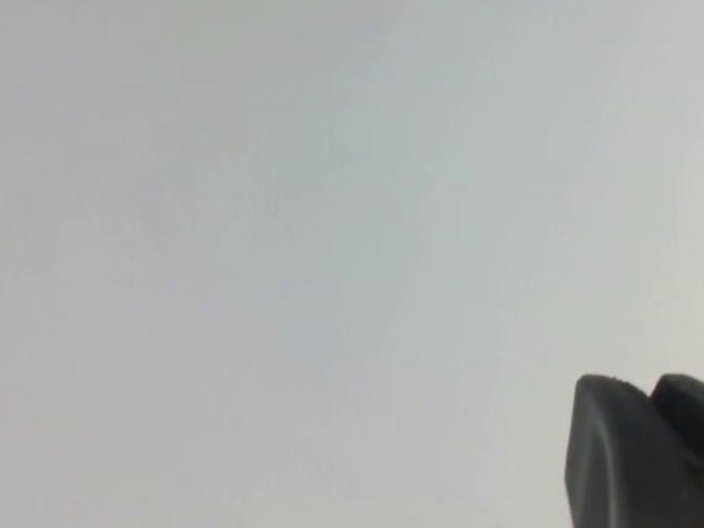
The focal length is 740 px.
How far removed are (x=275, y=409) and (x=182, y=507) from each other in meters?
0.11

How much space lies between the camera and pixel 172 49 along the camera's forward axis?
51.7 centimetres

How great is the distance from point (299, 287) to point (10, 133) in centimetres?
23.1

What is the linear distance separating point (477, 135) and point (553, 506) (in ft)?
1.01

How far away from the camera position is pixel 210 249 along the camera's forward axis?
0.55m

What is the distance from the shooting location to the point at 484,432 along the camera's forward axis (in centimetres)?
59.5

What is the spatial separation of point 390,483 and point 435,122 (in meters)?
0.30

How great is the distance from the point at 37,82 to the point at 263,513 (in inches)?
14.57

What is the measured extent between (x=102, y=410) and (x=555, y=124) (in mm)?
405

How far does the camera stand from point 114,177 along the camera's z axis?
537 millimetres

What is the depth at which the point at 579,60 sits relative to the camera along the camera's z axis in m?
0.53

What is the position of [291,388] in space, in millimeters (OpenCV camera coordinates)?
(-47, 98, 585)

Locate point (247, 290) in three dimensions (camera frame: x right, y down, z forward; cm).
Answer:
(-7.9, 2.0, 56.0)

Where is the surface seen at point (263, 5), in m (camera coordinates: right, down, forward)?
(-0.060, -0.177, 0.513)

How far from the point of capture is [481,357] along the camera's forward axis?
0.58m

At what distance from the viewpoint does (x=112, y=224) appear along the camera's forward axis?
54.5 cm

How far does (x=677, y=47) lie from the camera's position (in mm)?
527

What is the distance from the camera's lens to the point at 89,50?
516mm
